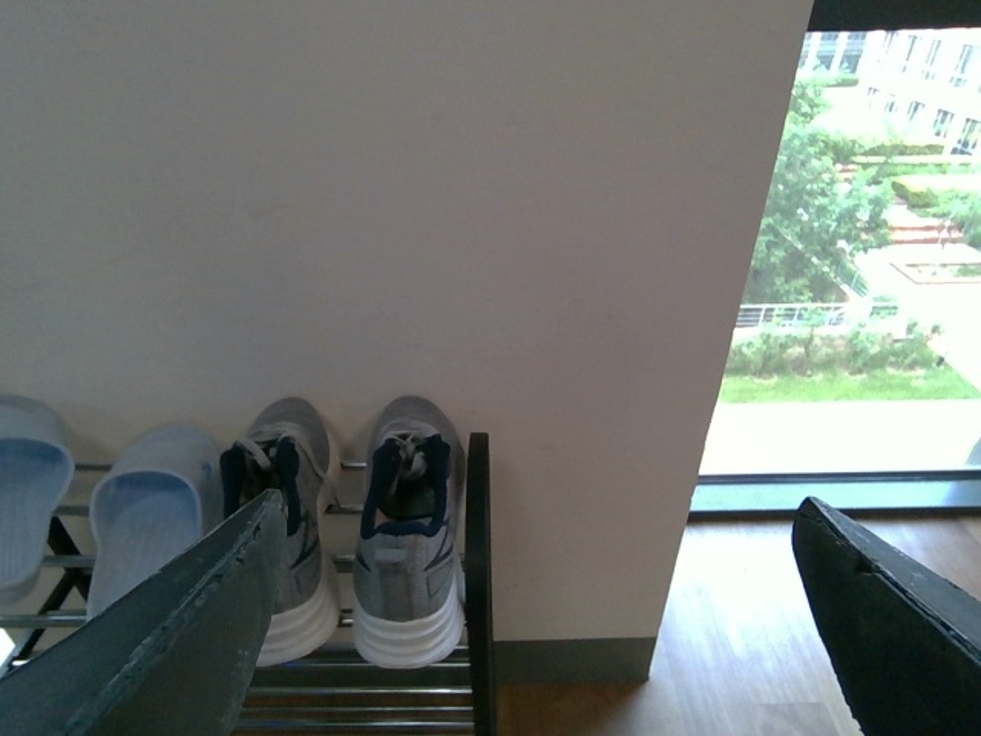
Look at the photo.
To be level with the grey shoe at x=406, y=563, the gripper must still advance 0.25 m.
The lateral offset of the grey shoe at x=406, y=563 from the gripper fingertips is 0.07 m left.
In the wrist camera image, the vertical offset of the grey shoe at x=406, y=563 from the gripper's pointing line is 0.28 m down.
